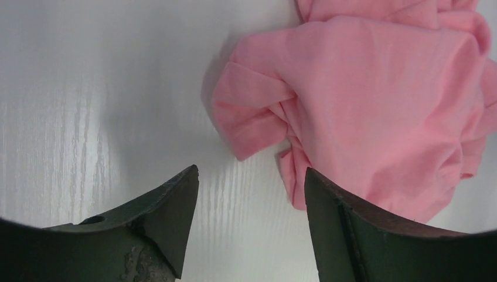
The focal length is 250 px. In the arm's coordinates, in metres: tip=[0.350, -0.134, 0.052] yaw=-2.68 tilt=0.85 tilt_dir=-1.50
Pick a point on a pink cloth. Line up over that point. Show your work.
Pink cloth: pixel (366, 84)
Spot straight below the gripper: (228, 160)
Offset right in the picture ≈ 0.095 m
Offset up in the picture ≈ 0.056 m
Picture right, in the arm's axes = (cos(yaw), sin(yaw)) = (cos(-2.68), sin(-2.68)) = (-0.895, -0.445)
Picture up, in the arm's axes = (-sin(yaw), cos(yaw)) = (0.445, -0.895)
Move = offset right * picture right + offset up * picture up = 0.095 * (-0.895, -0.445) + 0.056 * (0.445, -0.895) = (-0.060, -0.092) m
New position = tip + move = (0.350, -0.134) + (-0.060, -0.092) = (0.290, -0.226) m
Length of the move = sqrt((-0.060)^2 + (-0.092)^2) = 0.110 m
Lined up already (within 0.02 m)? 0.110 >= 0.02, so no
